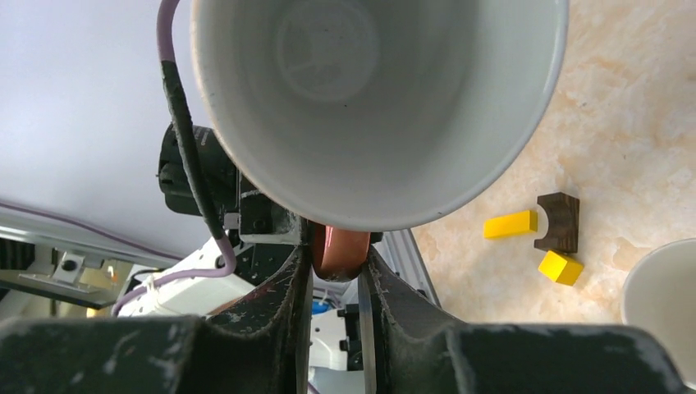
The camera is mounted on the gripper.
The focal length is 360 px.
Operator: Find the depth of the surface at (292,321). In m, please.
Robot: Around 0.070 m
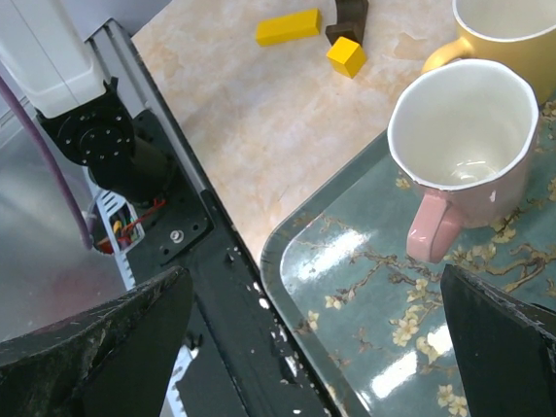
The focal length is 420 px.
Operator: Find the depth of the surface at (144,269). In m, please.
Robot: Around 0.454 m
